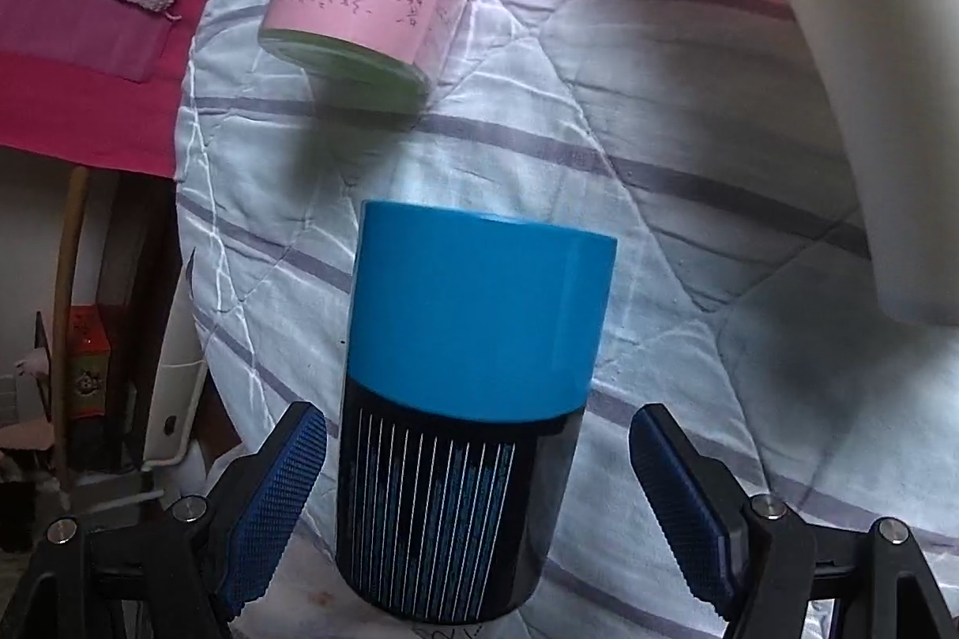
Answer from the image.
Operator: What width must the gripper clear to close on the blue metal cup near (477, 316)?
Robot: 5.6cm.
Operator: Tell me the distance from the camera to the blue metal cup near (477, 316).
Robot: 9.4cm.
